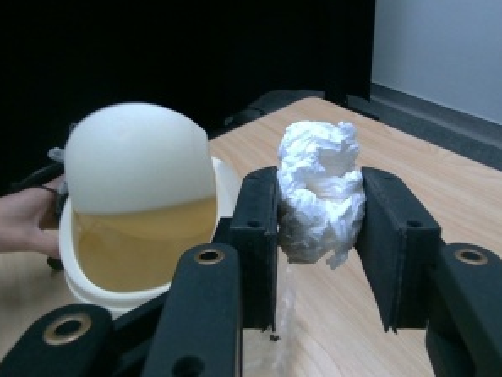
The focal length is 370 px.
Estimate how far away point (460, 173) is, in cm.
48.8
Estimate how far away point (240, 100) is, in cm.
164.9
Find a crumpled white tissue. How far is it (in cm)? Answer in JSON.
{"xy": [320, 193], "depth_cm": 9.8}
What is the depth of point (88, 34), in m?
1.144
